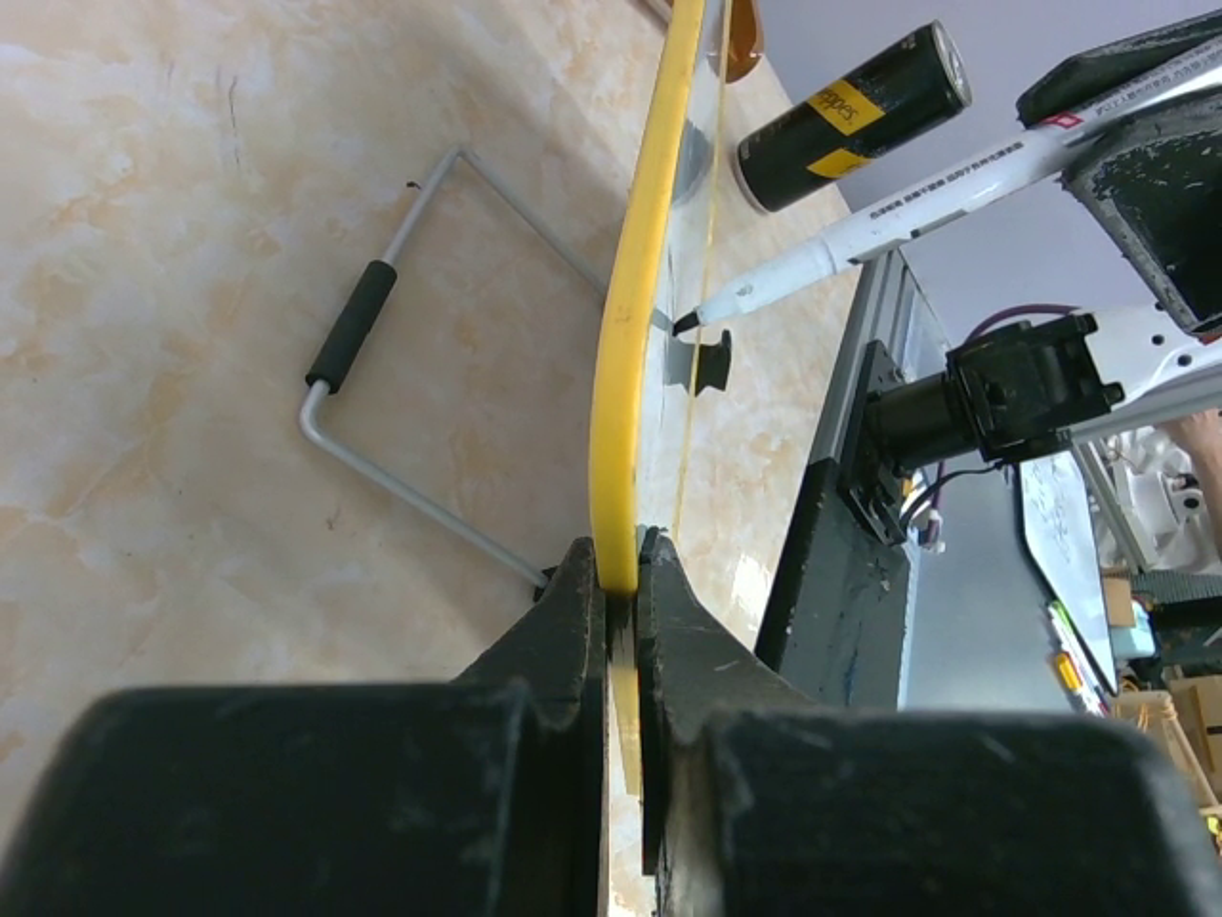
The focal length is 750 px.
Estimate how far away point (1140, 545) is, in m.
1.36
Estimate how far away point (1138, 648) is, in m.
3.53
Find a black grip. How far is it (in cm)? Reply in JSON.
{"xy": [375, 285], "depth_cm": 25.1}
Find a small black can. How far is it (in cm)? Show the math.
Pixel: (909, 86)
Endpoints: (829, 86), (874, 159)
Apparent span = √((874 - 829)² + (159 - 86)²) = 86 px
Real span ≈ 5.5 cm
Distance from the camera = focal length · real span / apparent span = 750 · 5.5 / 86 = 48.0 cm
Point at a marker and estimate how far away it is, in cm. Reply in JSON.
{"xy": [1041, 151], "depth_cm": 14.5}
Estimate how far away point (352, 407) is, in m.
0.24
